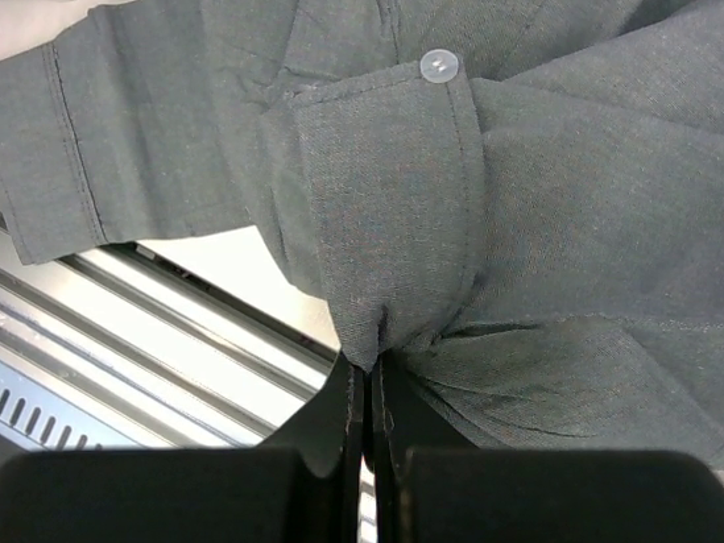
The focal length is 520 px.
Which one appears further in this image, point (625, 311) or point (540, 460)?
point (625, 311)

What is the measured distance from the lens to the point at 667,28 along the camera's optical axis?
0.157m

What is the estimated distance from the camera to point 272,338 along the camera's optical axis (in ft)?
0.914

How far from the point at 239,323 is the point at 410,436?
21.2 cm

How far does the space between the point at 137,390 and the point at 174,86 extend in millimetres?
169

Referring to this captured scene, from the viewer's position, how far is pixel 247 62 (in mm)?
256

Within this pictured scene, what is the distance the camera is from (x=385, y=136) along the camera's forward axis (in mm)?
131

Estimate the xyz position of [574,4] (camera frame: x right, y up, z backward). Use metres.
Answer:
(0.085, 0.106, -0.206)

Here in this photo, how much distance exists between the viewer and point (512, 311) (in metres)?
0.147

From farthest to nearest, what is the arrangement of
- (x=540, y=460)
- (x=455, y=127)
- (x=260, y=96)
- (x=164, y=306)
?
(x=164, y=306) → (x=260, y=96) → (x=455, y=127) → (x=540, y=460)

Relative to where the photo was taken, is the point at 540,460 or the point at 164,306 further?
the point at 164,306

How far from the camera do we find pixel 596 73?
0.157 meters

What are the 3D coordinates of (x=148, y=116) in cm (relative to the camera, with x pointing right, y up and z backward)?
(-11.6, 8.4, -28.7)

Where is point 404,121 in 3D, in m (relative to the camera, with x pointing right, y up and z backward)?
(0.011, 0.038, -0.131)

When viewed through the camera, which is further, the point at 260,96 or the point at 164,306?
the point at 164,306

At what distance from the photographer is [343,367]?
0.409 feet

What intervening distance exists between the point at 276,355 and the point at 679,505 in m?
0.257

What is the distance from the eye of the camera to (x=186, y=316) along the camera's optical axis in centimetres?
28.5

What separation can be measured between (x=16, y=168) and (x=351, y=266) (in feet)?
0.877

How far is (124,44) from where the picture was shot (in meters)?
0.288

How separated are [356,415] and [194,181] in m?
0.222

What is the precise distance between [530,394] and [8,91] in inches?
12.67

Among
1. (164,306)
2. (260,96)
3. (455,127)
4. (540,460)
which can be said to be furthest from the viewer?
(164,306)
